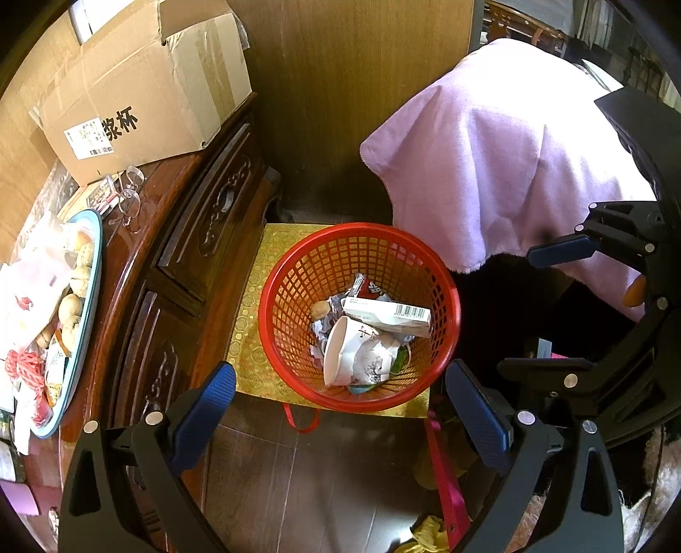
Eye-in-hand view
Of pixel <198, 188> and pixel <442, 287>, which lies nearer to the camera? Pixel <442, 287>.
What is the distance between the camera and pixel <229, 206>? 398 millimetres.
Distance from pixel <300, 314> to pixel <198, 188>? 236 millimetres.
